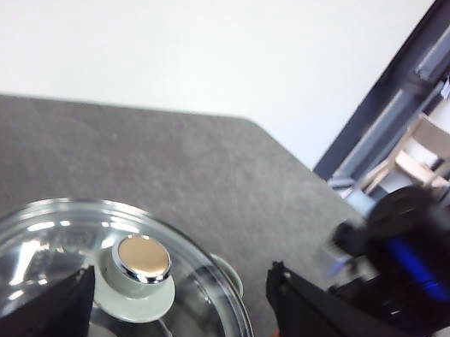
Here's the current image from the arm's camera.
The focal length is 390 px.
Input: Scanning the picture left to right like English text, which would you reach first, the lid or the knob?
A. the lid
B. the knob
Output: A
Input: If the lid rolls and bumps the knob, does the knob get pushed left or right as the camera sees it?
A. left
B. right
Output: B
